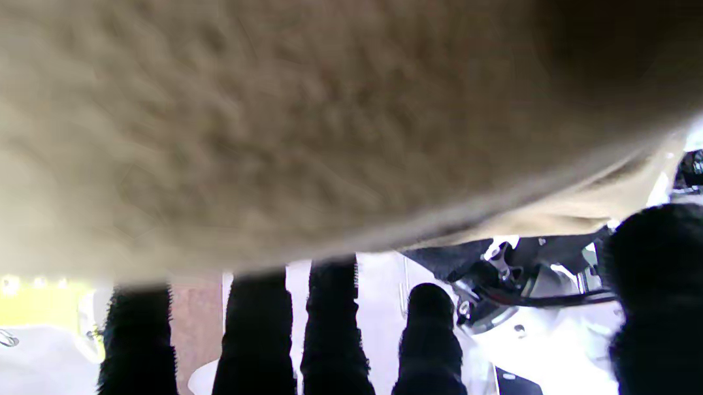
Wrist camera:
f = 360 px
Quick one: depth of the spot at pixel (10, 381)? [centimetres] Return JSON.
Answer: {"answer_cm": 37.2}
Under 30 cm from the camera, the spot at pixel (185, 373)? Return JSON.
Answer: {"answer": false}
Distance of the spot at pixel (525, 266) from the lens? [centimetres] Return JSON.
Answer: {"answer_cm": 24.7}
